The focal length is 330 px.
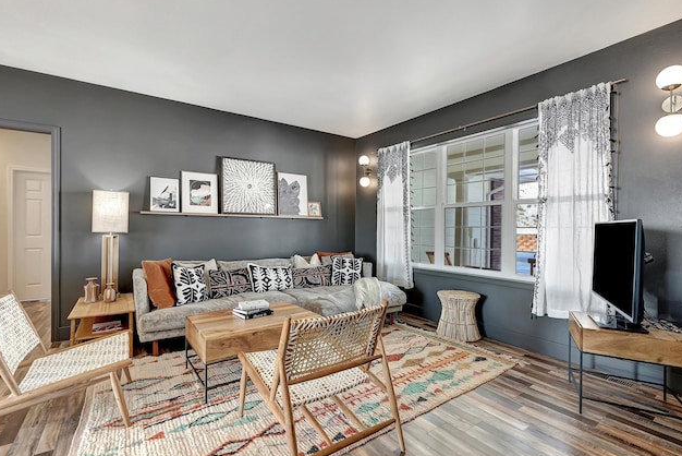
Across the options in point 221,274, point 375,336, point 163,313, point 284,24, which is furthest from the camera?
point 221,274

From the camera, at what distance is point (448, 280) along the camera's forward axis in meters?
4.06

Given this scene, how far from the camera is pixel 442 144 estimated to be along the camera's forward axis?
416 centimetres

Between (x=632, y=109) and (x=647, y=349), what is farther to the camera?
(x=632, y=109)

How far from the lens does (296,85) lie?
347 centimetres

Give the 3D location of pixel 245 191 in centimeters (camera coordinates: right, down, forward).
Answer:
(-124, -47, 434)

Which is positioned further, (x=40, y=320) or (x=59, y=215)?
(x=40, y=320)

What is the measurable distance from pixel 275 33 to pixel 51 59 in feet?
6.85

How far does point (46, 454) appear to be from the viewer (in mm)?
1706

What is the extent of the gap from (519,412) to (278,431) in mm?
1517

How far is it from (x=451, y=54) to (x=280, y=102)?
197 centimetres

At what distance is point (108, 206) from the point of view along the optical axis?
319 cm

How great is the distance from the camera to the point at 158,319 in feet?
9.62

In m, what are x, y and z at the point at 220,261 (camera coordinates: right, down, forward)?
(-1.50, 0.41, 4.14)

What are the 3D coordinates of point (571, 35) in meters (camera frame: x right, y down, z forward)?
(1.76, -1.47, 2.57)

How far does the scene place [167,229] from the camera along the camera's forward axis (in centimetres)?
385

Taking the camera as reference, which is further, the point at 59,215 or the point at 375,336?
the point at 59,215

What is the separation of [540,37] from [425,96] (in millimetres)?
1311

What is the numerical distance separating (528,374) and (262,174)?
3.66m

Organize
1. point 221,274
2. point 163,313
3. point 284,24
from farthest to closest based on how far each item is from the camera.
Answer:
point 221,274 → point 163,313 → point 284,24

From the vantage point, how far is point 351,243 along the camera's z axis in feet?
17.8

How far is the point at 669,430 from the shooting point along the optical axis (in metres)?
1.98

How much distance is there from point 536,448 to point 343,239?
3801mm
